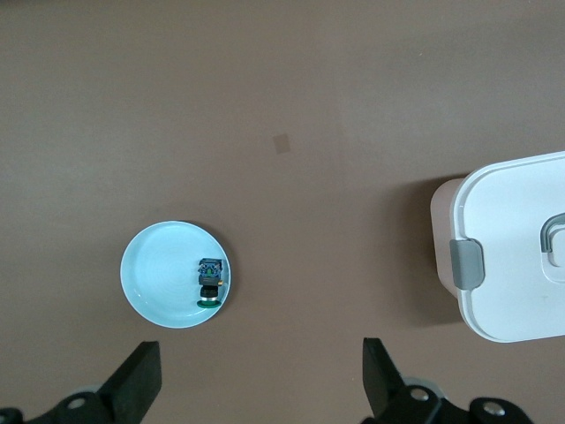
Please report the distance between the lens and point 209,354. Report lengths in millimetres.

605 millimetres

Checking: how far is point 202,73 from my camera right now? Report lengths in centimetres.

54.6 centimetres

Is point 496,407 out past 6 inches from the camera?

nope

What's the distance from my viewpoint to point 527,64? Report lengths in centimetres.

54.3 centimetres

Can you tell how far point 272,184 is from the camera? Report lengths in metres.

0.568 metres

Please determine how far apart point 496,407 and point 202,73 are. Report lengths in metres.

0.565 metres

